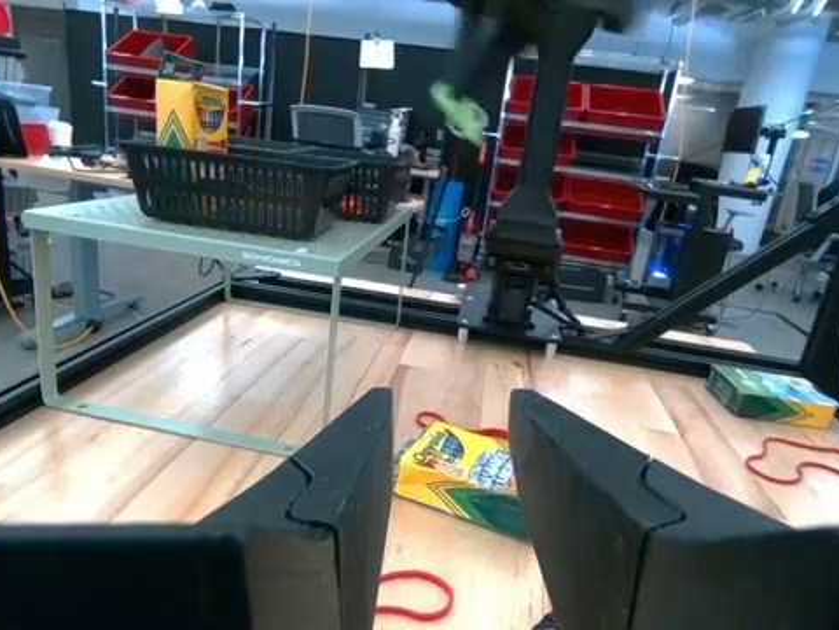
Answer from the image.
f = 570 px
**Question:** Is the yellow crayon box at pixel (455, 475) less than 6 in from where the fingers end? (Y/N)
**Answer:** N

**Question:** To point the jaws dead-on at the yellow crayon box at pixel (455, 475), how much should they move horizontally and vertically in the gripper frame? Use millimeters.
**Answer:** right: 24 and down: 170

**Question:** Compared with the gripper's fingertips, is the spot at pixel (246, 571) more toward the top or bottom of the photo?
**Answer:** bottom

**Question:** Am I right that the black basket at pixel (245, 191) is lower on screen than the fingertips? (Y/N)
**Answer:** N

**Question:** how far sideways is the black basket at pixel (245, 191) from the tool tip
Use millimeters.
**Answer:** left: 121

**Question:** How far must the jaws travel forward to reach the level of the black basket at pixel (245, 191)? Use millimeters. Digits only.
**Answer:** 303

